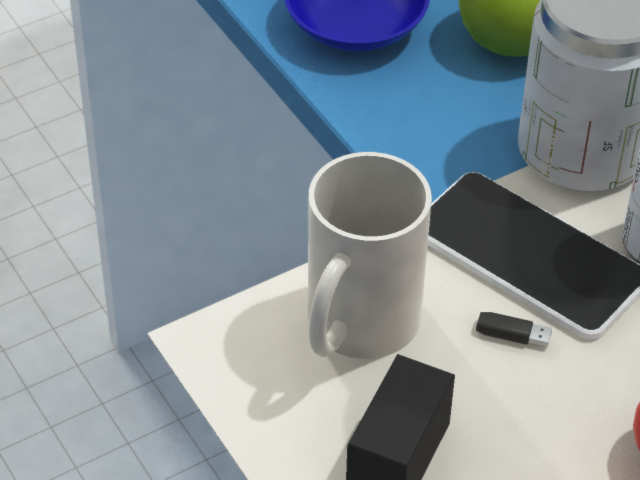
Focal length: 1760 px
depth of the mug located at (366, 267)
99.0 cm
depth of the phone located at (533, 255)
109.7 cm
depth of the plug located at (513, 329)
105.5 cm
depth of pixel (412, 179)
101.5 cm
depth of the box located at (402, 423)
96.0 cm
